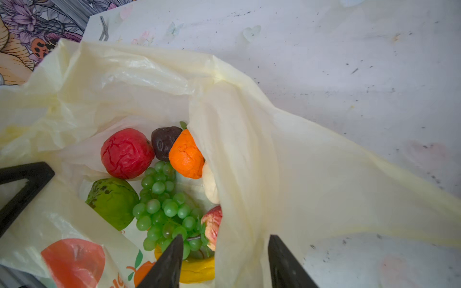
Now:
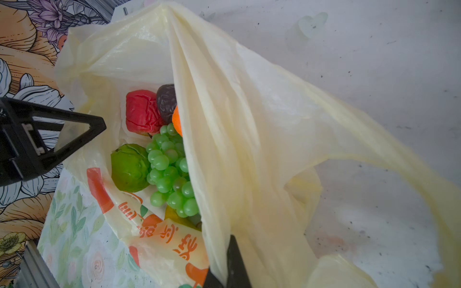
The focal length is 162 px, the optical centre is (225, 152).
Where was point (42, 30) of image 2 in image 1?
[15, 32]
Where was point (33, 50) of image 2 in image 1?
[5, 50]
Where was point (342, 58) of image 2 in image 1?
[270, 55]
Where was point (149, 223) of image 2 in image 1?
moved
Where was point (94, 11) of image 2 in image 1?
[68, 18]
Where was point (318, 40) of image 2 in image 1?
[255, 43]
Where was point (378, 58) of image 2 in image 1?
[289, 54]
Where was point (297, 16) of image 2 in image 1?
[242, 27]
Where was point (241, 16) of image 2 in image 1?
[203, 26]
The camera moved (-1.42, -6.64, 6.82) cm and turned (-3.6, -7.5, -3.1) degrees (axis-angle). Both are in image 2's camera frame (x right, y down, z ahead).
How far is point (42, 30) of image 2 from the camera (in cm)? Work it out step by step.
Same point in image 1: (15, 32)
Lens distortion: small, but non-square pixels can throw off triangulation
Depth ≈ 43.9 cm
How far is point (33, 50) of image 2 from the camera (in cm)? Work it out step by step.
Same point in image 1: (5, 50)
Lens distortion: small, but non-square pixels can throw off triangulation
Depth ≈ 43.2 cm
